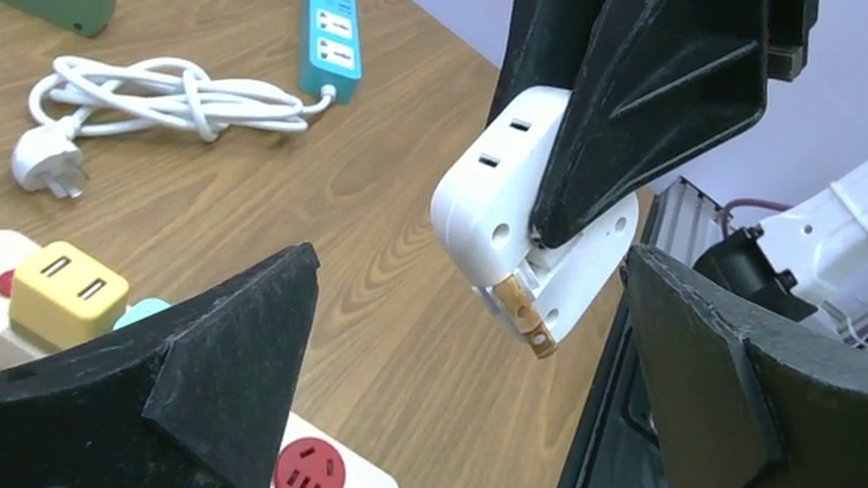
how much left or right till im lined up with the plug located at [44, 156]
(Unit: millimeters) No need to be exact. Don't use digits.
Left by two hundred forty-nine millimetres.
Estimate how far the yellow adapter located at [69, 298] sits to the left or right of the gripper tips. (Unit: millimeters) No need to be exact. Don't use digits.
Left by one hundred seventy-four millimetres.
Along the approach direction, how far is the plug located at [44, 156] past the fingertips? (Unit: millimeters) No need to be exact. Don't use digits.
One hundred fifty millimetres.
